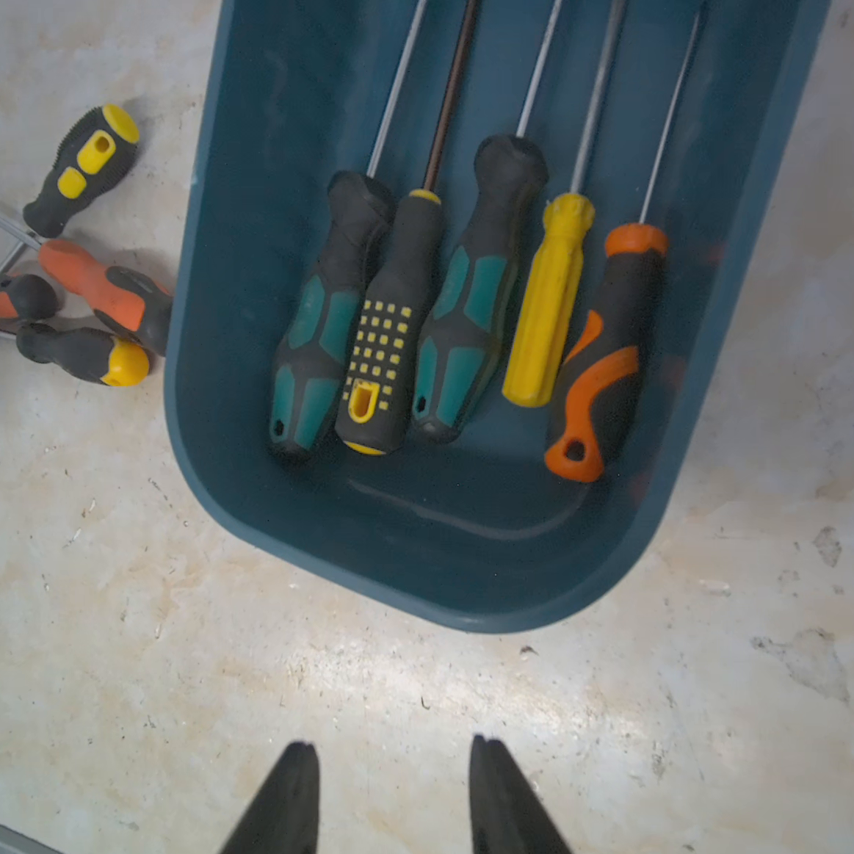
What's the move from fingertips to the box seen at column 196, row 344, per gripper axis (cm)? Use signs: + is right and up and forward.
[-7.4, 4.5, 11.5]
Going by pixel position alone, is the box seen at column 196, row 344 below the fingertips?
no
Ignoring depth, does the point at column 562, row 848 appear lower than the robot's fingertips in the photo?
yes
